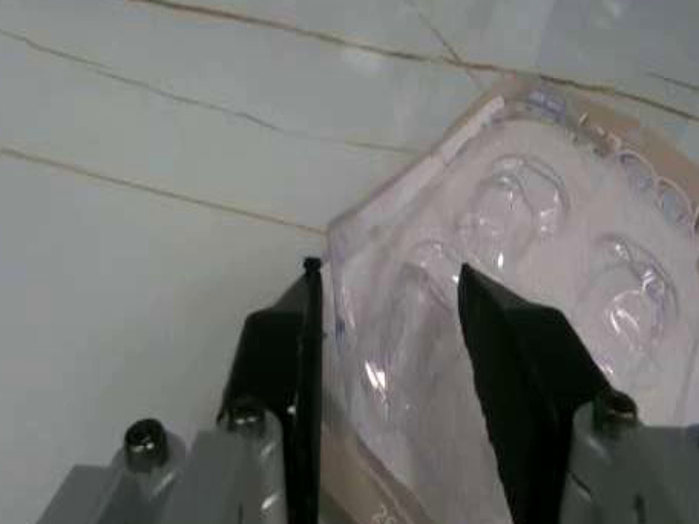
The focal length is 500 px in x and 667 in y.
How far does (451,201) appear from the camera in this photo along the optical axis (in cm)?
18.0

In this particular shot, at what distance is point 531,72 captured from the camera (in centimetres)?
25.1

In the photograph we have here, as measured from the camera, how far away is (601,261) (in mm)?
176

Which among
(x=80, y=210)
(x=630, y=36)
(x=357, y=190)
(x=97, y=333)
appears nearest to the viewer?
(x=97, y=333)

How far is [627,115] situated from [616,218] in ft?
0.243

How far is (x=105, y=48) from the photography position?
197mm

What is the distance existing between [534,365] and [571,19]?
25.4 centimetres

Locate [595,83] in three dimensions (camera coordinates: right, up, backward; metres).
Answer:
(0.125, 0.068, -0.259)

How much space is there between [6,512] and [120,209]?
0.073 metres

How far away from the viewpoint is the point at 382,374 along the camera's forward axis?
0.434 ft

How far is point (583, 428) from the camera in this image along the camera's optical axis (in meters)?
0.085

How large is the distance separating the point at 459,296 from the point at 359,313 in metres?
0.028

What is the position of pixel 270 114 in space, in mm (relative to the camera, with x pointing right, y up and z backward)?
(-30, 42, -191)

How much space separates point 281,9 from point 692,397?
0.203 meters

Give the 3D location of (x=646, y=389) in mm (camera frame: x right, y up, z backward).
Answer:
(87, -28, -146)

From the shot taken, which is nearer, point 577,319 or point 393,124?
point 577,319

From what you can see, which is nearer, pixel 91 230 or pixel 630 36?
pixel 91 230

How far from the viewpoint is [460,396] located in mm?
133

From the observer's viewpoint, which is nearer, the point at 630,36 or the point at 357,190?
the point at 357,190

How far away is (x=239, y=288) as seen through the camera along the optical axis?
0.141m

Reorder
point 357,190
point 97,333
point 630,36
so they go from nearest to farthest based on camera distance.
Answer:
point 97,333 → point 357,190 → point 630,36

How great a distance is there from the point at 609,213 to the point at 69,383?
18.7 centimetres

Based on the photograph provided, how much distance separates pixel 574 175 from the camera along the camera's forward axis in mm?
203
